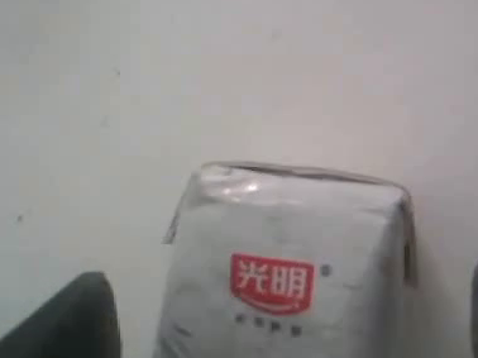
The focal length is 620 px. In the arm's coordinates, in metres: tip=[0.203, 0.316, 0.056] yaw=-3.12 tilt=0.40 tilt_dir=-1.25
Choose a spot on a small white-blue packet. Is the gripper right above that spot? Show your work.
Small white-blue packet: pixel (288, 315)
Spot straight below the gripper: (288, 324)
Offset right in the image ≈ 0.000 m
Offset up in the image ≈ 0.003 m
Image right, in the arm's axes = (cos(yaw), sin(yaw)) = (cos(-3.12), sin(-3.12)) = (-1.000, -0.022)
Image up, in the arm's axes = (-sin(yaw), cos(yaw)) = (0.022, -1.000)
Move = offset right · image right + offset up · image up = 0.000 · (-1.000, -0.022) + 0.003 · (0.022, -1.000) = (0.000, -0.003) m
Goal = tip + move = (0.203, 0.316) + (0.000, -0.003) = (0.203, 0.313) m
Distance to move = √(0.000² + (-0.003)²) = 0.003 m
Lined up (within 0.02 m)? 0.003 < 0.02, so yes
